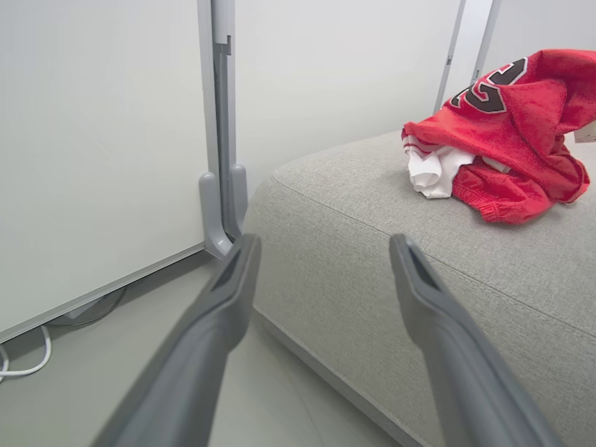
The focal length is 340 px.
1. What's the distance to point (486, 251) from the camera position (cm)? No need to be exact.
32 cm
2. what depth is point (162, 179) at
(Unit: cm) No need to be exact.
66 cm
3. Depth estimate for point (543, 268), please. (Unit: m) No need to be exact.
0.29 m
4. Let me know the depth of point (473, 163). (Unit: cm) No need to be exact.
37 cm
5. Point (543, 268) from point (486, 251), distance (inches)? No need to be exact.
2 in
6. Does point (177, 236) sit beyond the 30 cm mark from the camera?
Yes
